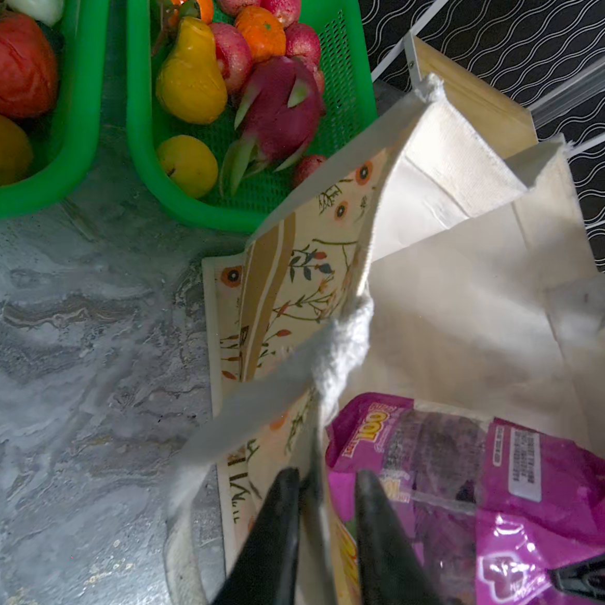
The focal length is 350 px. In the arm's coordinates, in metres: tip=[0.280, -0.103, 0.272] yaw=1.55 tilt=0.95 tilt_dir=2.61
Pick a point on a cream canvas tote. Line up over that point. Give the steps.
Cream canvas tote: at (462, 302)
Going straight down, the gripper lands at: (152, 441)
Gap right in the image: about 0.157 m
Gap up in the image: about 0.091 m
Image right, in the arm's axes = (cos(yaw), sin(yaw)) = (cos(1.55), sin(1.55)) = (0.021, 1.000)
Image up, in the arm's axes = (-sin(yaw), cos(yaw)) = (-1.000, 0.021)
Move = gap right * image right + gap up * image up = 0.157 * (0.021, 1.000) + 0.091 * (-1.000, 0.021) = (-0.088, 0.159) m
Goal = tip + move = (0.280, -0.103) + (-0.088, 0.159) = (0.192, 0.056) m
Length of the move = sqrt((-0.088)^2 + 0.159^2) = 0.182 m
Lined up to begin with (within 0.02 m)? 0.182 >= 0.02, so no
